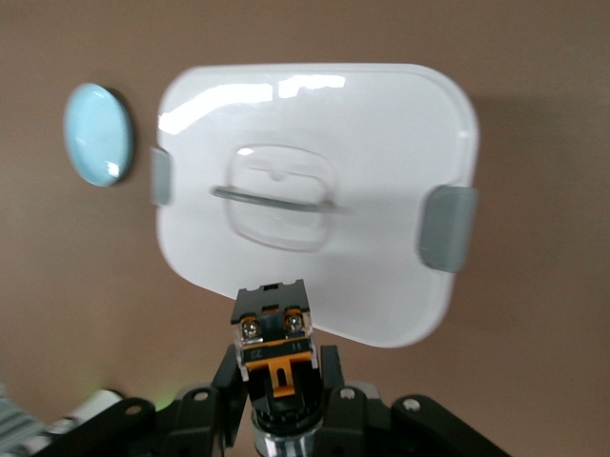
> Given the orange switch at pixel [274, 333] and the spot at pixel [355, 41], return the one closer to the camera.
The orange switch at pixel [274, 333]
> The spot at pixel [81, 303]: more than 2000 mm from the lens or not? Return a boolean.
False
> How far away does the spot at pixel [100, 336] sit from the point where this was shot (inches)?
Approximately 32.7 in
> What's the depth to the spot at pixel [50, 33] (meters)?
Approximately 0.757 m
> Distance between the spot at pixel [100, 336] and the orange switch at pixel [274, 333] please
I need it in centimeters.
Approximately 86.3 cm
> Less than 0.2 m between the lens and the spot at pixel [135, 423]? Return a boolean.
True
